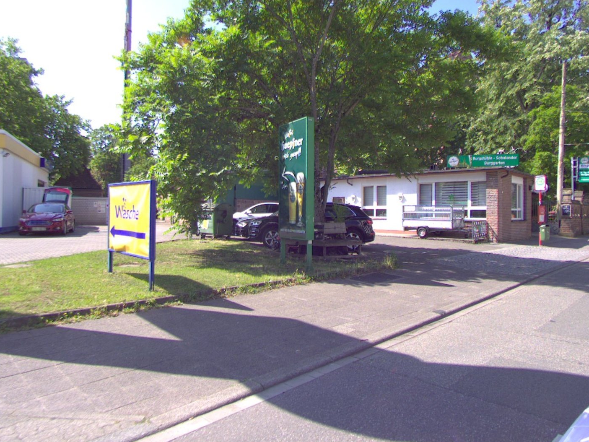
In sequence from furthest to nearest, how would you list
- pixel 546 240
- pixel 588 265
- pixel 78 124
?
1. pixel 78 124
2. pixel 546 240
3. pixel 588 265

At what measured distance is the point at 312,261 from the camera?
1064cm

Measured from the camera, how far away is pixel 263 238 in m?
14.6

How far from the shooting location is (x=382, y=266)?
10242 mm

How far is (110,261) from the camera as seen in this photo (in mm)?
8850

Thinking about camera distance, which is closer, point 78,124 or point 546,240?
point 546,240

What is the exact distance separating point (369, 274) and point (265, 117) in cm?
486

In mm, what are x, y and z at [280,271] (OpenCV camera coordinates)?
(-301, 999, 8732)

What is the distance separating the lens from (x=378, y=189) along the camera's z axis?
80.7 feet

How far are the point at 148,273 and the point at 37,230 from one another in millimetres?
12351

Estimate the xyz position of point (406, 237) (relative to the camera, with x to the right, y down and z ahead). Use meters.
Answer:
(5.49, 0.76, 21.02)

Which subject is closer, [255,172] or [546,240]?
[255,172]

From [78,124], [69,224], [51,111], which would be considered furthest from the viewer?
[78,124]

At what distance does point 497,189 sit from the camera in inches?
790

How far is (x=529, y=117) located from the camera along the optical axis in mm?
37925

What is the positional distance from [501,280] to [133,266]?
26.1 ft

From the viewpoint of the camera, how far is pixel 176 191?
9.71 meters

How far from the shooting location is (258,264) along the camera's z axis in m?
9.37

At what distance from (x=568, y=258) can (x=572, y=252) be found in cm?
258

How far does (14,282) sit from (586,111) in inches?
1670

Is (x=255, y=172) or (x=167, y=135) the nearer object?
(x=167, y=135)

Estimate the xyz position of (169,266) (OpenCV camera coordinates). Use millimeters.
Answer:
(-2560, 904, 8389)

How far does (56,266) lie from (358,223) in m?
9.56
